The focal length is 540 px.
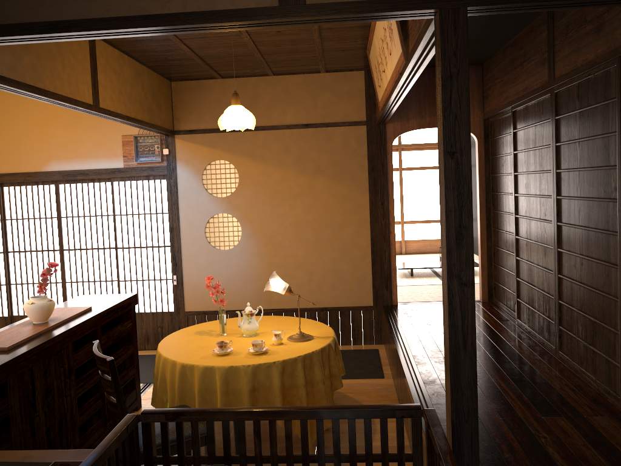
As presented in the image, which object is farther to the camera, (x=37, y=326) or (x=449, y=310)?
(x=37, y=326)

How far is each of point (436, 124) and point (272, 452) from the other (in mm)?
4471

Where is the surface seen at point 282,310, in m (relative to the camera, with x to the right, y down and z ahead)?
(-0.32, 1.05, 6.07)

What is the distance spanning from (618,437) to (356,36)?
3.41 m

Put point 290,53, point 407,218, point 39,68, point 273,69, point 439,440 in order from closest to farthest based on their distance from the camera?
point 439,440, point 39,68, point 290,53, point 273,69, point 407,218

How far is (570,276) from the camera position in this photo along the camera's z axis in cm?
377

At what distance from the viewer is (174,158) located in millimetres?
6037

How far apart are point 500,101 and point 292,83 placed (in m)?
2.18

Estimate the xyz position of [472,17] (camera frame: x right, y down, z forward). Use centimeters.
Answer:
(123, -152, 409)

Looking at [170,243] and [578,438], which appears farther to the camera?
[170,243]

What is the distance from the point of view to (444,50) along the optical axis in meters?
2.01

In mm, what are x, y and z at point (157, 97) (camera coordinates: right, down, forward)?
(-1575, -1233, 5553)

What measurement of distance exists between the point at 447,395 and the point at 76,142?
5328 millimetres

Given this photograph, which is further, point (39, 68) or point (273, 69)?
point (273, 69)

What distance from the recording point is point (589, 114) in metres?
3.39

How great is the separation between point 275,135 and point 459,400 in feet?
14.1

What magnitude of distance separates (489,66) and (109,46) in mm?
3670

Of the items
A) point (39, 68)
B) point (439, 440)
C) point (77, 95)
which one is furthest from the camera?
point (77, 95)

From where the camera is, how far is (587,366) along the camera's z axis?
11.7 feet

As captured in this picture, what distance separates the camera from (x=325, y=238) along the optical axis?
5.99 m

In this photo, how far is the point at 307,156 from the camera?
5950 mm

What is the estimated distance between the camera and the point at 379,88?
4.62 m

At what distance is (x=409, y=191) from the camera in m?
14.3
